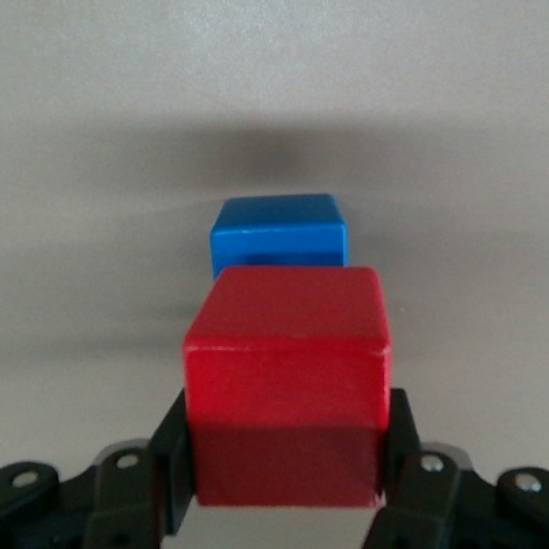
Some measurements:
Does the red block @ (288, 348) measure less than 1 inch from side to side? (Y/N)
N.

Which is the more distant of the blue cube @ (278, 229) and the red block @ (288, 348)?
The blue cube.

